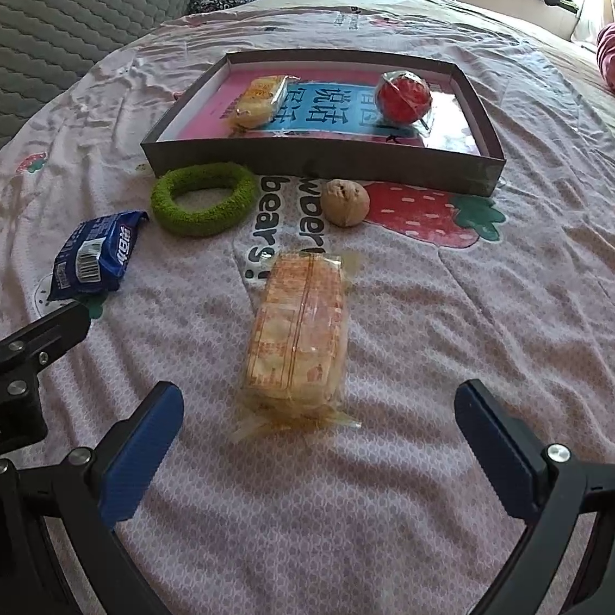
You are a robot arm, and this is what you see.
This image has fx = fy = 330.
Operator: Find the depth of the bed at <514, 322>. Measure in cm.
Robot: Its depth is about 16.6 centimetres.
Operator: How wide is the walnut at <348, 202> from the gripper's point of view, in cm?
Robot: About 3.2 centimetres, judging by the image.
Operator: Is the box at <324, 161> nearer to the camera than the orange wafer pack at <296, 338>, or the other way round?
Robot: Closer: the orange wafer pack
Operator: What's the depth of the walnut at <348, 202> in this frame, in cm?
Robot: I'd estimate 20.6 centimetres.
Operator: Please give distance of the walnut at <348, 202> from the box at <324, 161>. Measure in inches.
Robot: ~2.3 inches
